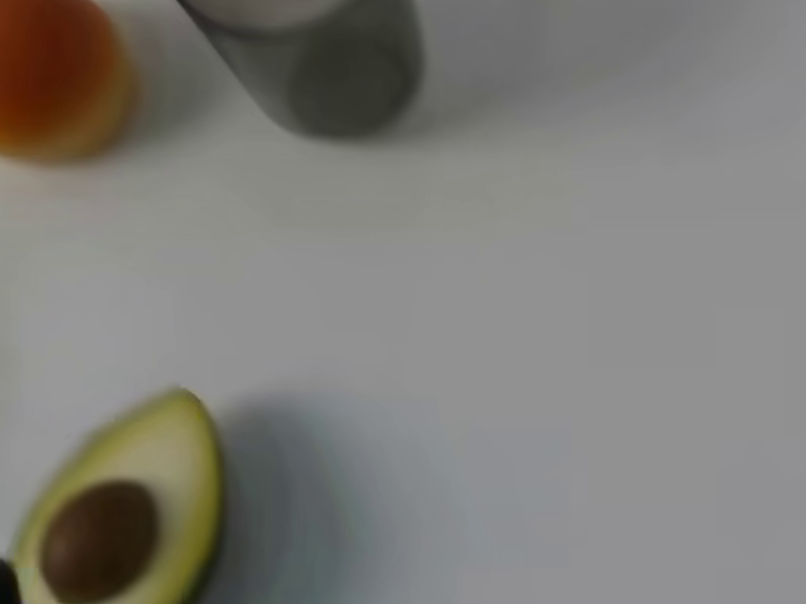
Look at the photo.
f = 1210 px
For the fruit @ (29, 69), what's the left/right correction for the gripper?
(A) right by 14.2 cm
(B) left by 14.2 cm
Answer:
B
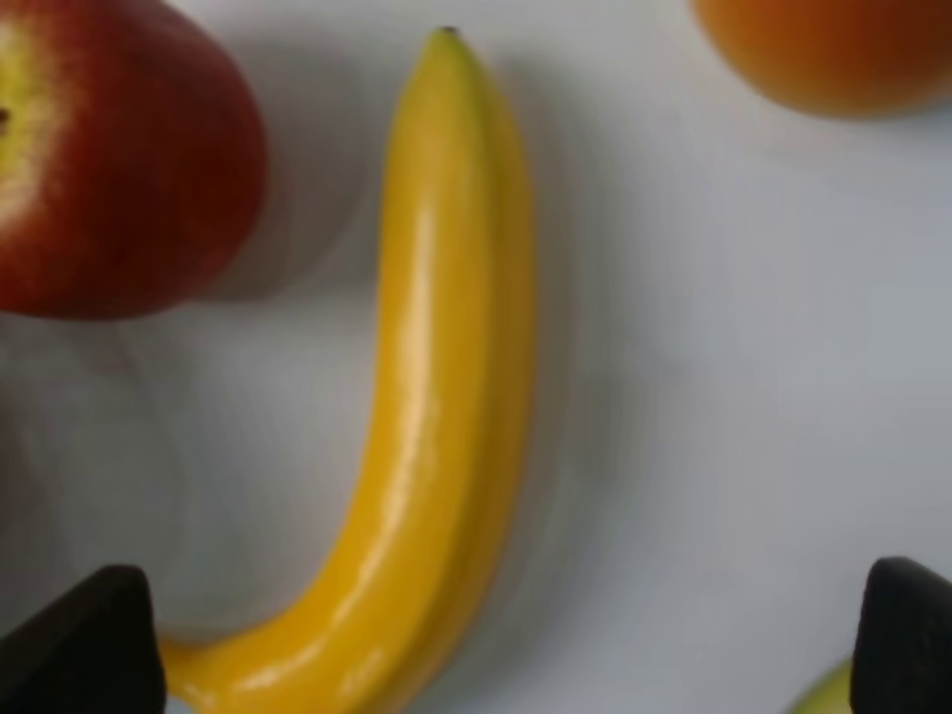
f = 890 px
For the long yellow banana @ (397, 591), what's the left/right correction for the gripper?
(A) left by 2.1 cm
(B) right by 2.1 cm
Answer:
A
